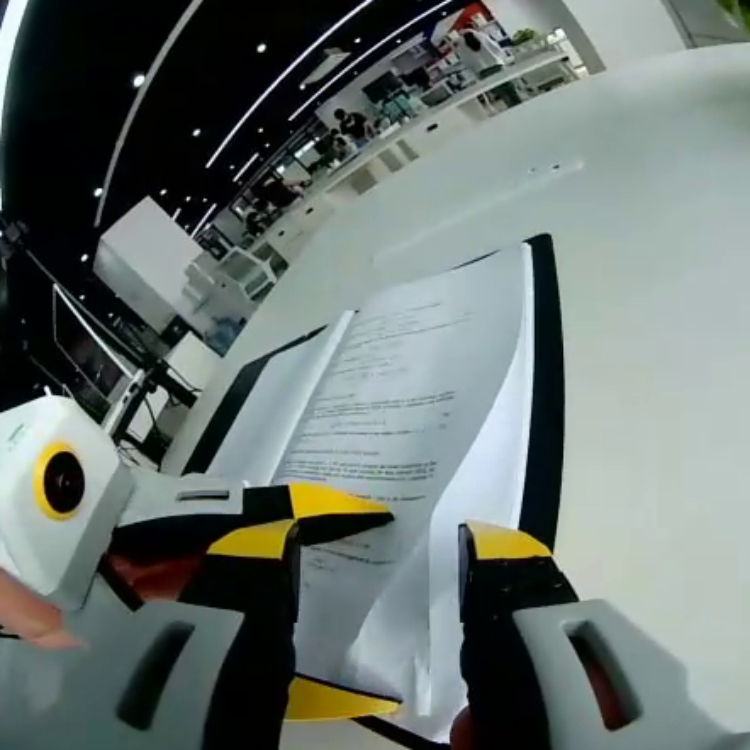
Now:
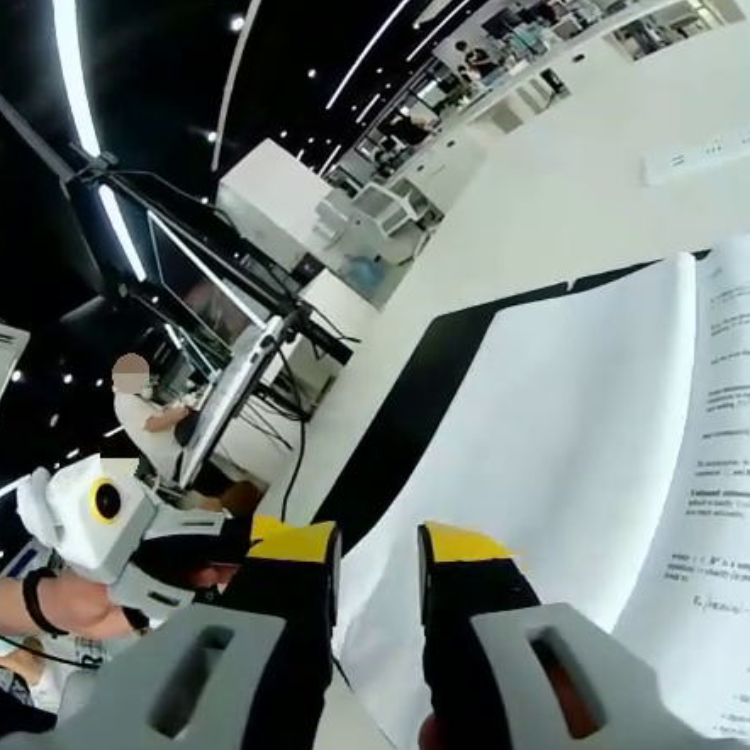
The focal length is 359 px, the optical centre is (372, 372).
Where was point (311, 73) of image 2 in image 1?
[196, 132]
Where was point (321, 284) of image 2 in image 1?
[184, 345]
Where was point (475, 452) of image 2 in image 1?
[239, 437]
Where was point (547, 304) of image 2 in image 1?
[291, 351]
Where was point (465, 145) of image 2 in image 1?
[321, 212]
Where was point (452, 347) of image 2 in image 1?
[241, 389]
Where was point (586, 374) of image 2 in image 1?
[288, 386]
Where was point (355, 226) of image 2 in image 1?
[221, 289]
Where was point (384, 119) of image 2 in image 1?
[259, 179]
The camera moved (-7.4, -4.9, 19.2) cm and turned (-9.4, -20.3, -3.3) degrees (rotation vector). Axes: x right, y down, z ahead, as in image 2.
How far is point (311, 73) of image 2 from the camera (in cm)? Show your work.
Same point in image 1: (196, 132)
Lens distortion: too large to triangulate
Estimated depth ≈ 338.1 cm
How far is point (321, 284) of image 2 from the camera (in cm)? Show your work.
Same point in image 1: (184, 345)
Lens distortion: too large to triangulate
Estimated depth ≈ 192.9 cm
